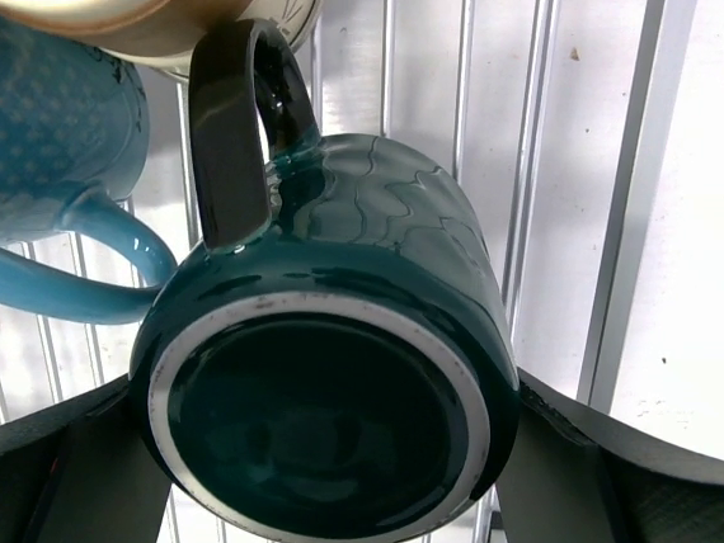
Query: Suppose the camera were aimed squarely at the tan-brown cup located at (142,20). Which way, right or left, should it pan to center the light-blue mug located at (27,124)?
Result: Left.
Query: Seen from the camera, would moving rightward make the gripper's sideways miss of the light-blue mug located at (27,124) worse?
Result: Yes.
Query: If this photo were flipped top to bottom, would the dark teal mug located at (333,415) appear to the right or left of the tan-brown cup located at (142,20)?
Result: Right.
